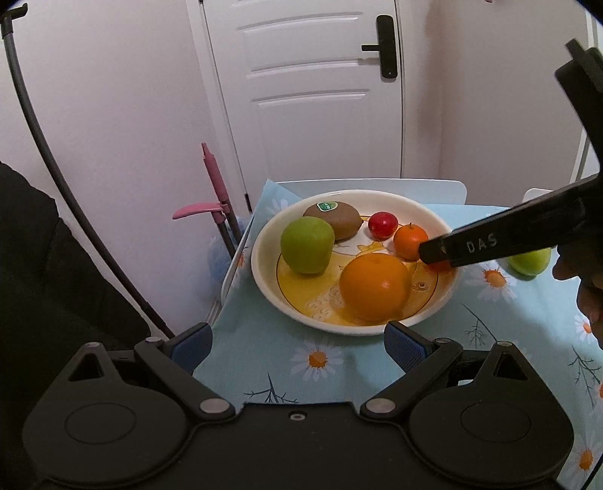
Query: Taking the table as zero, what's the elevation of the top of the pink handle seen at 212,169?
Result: 36 millimeters
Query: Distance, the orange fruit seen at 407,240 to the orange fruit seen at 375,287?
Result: 84 millimeters
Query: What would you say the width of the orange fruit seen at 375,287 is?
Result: 56 millimeters
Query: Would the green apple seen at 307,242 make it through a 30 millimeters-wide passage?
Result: no
